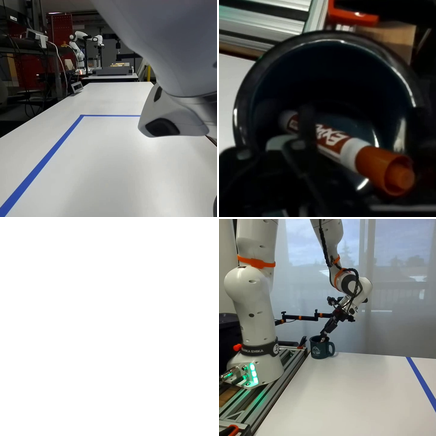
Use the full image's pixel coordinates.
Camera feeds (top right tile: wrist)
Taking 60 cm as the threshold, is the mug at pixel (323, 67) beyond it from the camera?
No
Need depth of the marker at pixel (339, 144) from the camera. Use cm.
19.8 cm
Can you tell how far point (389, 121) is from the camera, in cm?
23.3 cm
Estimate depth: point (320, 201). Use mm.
91 mm
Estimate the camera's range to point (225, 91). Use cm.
28.7 cm
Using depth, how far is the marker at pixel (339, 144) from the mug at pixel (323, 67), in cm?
5.4 cm
